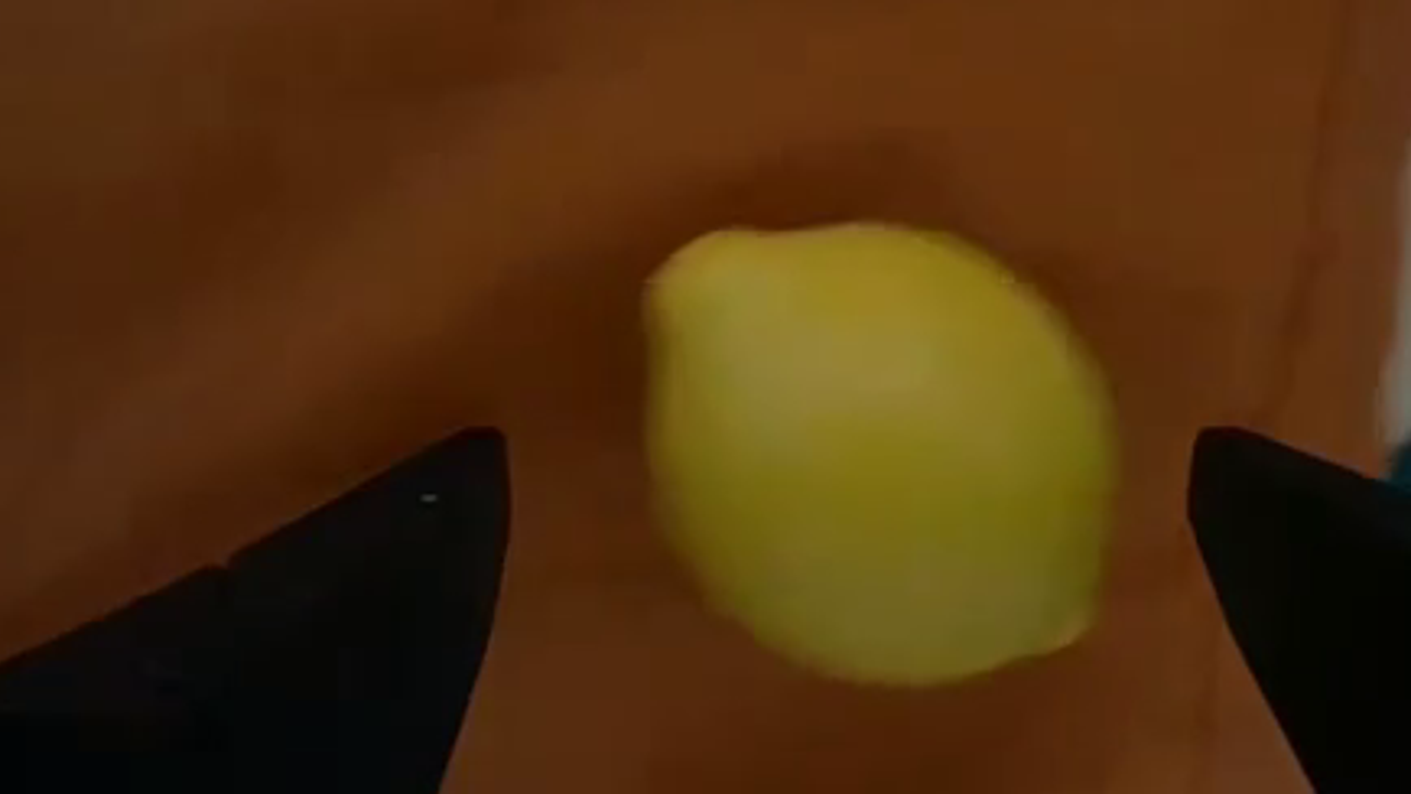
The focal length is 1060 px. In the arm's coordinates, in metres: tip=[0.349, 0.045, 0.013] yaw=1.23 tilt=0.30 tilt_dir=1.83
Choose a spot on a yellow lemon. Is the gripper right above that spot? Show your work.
Yellow lemon: pixel (876, 444)
Where the gripper would land: (858, 490)
Error right in the picture ≈ -0.002 m
Error up in the picture ≈ 0.009 m
Picture right, in the arm's axes = (cos(yaw), sin(yaw)) = (cos(1.23), sin(1.23)) = (0.334, 0.942)
Picture up, in the arm's axes = (-sin(yaw), cos(yaw)) = (-0.942, 0.334)
Move = error right · picture right + error up · picture up = -0.002 · (0.334, 0.942) + 0.009 · (-0.942, 0.334) = (-0.009, 0.001) m
New position = tip + move = (0.349, 0.045) + (-0.009, 0.001) = (0.340, 0.046) m
Distance to move = √((-0.009)² + 0.001²) = 0.009 m
Lined up (within 0.02 m)? 0.009 < 0.02, so yes
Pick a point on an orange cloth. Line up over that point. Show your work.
Orange cloth: pixel (203, 99)
Where the gripper would land: (858, 490)
Error right in the picture ≈ -0.063 m
Error up in the picture ≈ 0.040 m
Picture right, in the arm's axes = (cos(yaw), sin(yaw)) = (cos(1.23), sin(1.23)) = (0.334, 0.942)
Picture up, in the arm's axes = (-sin(yaw), cos(yaw)) = (-0.942, 0.334)
Move = error right · picture right + error up · picture up = -0.063 · (0.334, 0.942) + 0.040 · (-0.942, 0.334) = (-0.059, -0.046) m
New position = tip + move = (0.349, 0.045) + (-0.059, -0.046) = (0.290, -0.001) m
Distance to move = √((-0.059)² + (-0.046)²) = 0.075 m
Lined up already (within 0.02 m)? 0.075 ≥ 0.02, so no
